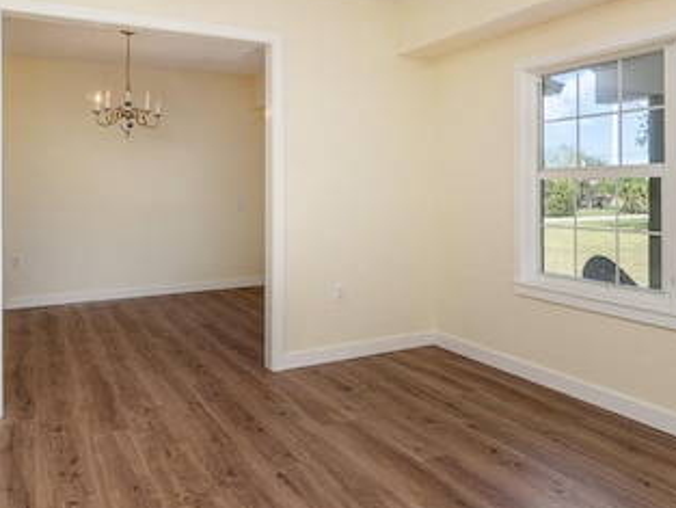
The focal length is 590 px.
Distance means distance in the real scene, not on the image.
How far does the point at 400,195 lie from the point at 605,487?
2635 mm

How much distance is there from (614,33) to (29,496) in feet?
11.6

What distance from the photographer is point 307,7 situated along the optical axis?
411 cm

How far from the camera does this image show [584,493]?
241cm

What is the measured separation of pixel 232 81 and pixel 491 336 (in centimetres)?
493

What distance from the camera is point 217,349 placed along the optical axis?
4.89 m

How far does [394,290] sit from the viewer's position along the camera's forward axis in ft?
15.2

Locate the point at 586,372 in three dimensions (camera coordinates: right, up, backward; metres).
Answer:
(1.47, -0.68, -3.37)

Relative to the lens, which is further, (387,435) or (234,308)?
(234,308)

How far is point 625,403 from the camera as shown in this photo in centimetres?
312

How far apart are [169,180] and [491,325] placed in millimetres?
4603

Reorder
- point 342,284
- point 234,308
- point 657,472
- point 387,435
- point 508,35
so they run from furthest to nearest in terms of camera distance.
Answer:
1. point 234,308
2. point 342,284
3. point 508,35
4. point 387,435
5. point 657,472

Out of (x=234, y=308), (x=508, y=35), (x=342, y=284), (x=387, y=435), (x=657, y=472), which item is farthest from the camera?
(x=234, y=308)

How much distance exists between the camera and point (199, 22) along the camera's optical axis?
381cm

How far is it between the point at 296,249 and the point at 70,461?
6.05ft

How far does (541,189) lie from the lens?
12.5ft

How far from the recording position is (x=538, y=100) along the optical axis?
3726 mm

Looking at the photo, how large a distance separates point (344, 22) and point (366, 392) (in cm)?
261

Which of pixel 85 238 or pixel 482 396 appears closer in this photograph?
pixel 482 396

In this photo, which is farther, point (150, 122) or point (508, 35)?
point (150, 122)

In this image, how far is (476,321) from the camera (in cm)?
429

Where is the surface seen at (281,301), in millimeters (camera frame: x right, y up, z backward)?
(-359, -306, -4236)

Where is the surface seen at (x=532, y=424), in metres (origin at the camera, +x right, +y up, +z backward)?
(1.04, -0.89, -3.12)
